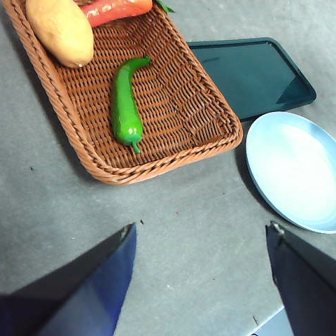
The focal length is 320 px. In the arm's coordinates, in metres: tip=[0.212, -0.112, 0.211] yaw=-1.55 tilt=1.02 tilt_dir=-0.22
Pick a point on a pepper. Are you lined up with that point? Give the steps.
Pepper: at (126, 105)
Where the gripper would land if it went straight down: (122, 321)
Offset right in the picture ≈ -0.034 m
Offset up in the picture ≈ 0.213 m
Picture right, in the arm's axes = (cos(yaw), sin(yaw)) = (cos(-1.55), sin(-1.55)) = (0.021, -1.000)
Picture up, in the arm's axes = (-sin(yaw), cos(yaw)) = (1.000, 0.021)
Move = offset right · picture right + offset up · picture up = -0.034 · (0.021, -1.000) + 0.213 · (1.000, 0.021) = (0.212, 0.038) m
Target = tip + move = (0.212, -0.112) + (0.212, 0.038) = (0.424, -0.074) m
Length of the move = √(0.212² + 0.038²) = 0.215 m
Lined up (within 0.02 m)? 0.215 ≥ 0.02, so no
